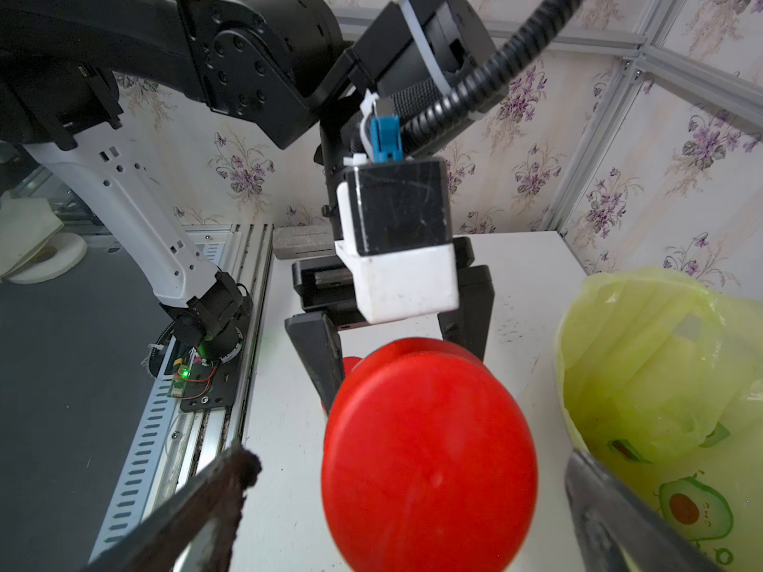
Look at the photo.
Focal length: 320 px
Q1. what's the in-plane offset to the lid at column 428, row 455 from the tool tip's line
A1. Right by 0.7 centimetres, up by 0.3 centimetres.

